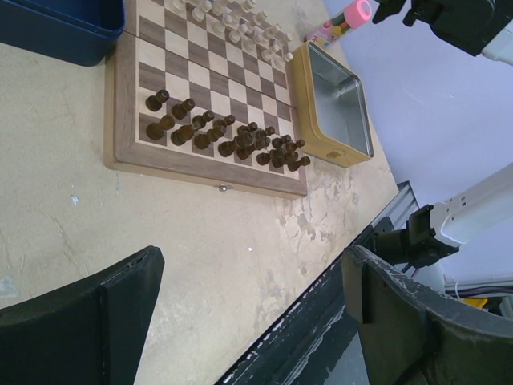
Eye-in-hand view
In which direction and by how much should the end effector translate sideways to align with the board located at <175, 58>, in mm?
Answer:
I'd say 106mm left.
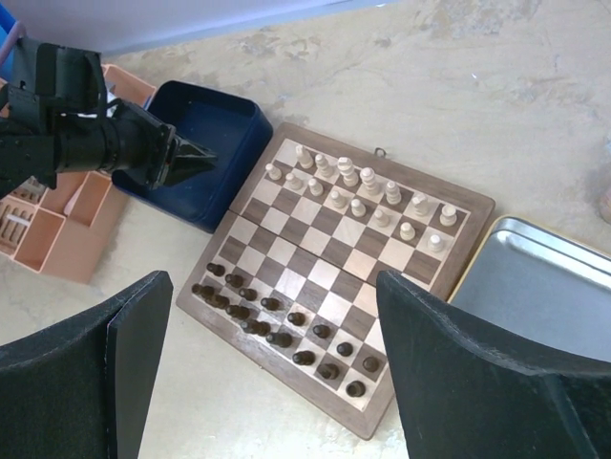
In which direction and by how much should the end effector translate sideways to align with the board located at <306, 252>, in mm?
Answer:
I'd say 38mm right.
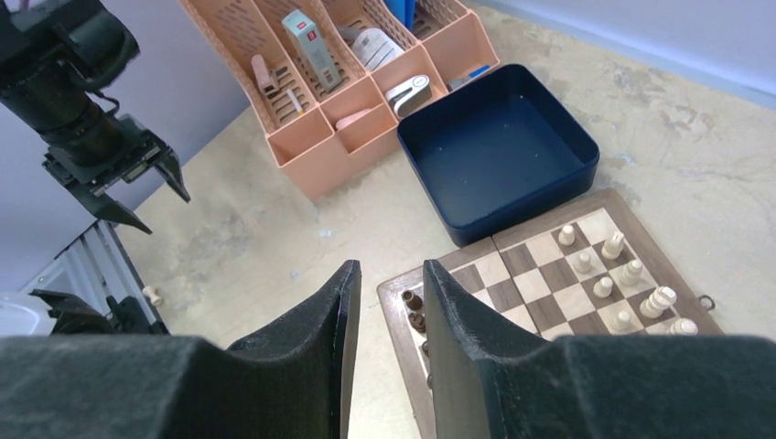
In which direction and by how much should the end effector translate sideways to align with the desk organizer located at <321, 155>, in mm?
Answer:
I'd say 94mm left.
